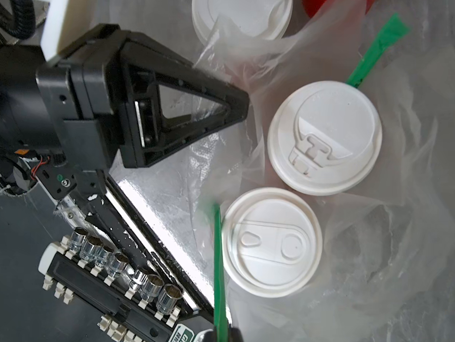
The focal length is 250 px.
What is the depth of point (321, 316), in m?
0.375
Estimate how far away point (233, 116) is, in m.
0.167
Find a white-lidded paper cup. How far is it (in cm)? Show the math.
Pixel: (326, 130)
Endpoints: (268, 138), (381, 138)
Size in pixels = 381 - 268 = 113 px
Actual size ≈ 9.0 cm
Distance from the camera = focal length × actual size / size in pixels = 250 × 9.0 / 113 = 19.9 cm
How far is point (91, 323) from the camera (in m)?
0.411
